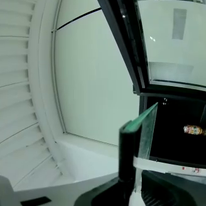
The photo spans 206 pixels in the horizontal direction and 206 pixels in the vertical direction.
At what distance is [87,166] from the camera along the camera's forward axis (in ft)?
4.469

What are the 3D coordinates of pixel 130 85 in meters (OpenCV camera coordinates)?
(0.254, -0.172, 0.893)

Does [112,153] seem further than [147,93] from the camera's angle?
Yes

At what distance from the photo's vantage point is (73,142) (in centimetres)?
141.6

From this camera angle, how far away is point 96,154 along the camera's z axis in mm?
1131

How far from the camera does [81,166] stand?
144.1 centimetres

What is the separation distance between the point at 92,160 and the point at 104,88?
3.205ft

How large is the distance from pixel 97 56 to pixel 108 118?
2.280 ft

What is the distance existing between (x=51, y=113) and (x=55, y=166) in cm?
109.2

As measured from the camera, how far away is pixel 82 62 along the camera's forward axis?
3.849ft

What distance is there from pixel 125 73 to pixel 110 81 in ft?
0.584

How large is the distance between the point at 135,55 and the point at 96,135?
125.7 cm

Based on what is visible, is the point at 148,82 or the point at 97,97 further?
the point at 97,97

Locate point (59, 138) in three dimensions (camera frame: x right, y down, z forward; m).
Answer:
(-0.781, 0.573, 1.610)

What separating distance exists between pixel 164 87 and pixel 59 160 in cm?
215.8

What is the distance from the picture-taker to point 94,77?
43.81 inches

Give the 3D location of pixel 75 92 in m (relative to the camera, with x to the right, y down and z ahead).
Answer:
(-0.376, -0.149, 1.344)

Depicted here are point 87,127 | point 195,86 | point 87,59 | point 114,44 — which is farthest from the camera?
point 87,127

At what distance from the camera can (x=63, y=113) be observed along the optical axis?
5.359 feet

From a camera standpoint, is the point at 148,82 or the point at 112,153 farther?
the point at 112,153

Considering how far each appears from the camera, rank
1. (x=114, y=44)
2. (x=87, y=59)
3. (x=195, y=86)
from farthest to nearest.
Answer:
1. (x=87, y=59)
2. (x=114, y=44)
3. (x=195, y=86)

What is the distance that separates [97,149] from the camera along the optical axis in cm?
118.0

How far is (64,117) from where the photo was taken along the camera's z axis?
5.390 feet
